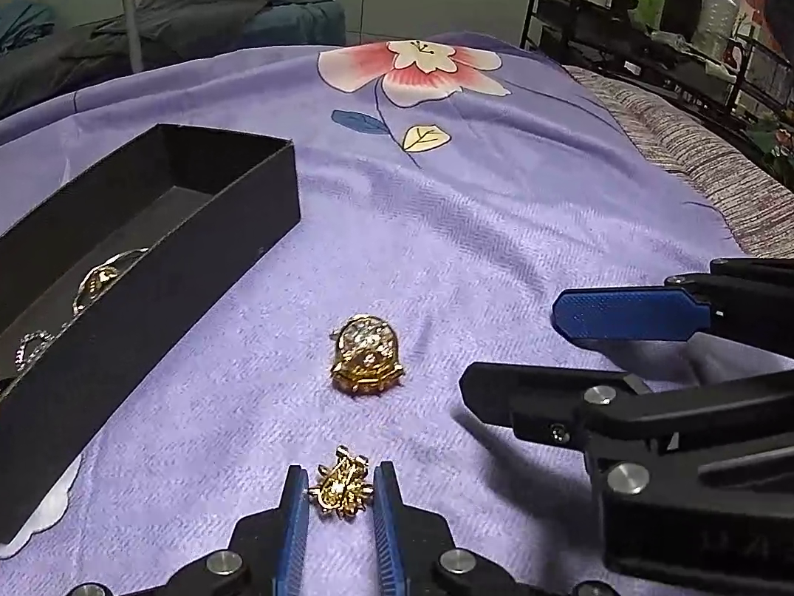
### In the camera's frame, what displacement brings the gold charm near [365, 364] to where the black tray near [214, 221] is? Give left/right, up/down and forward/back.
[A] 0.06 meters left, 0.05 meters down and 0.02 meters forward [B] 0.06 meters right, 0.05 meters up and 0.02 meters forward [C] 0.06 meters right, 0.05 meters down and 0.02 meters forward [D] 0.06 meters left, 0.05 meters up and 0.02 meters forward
D

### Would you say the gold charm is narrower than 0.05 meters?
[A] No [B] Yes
B

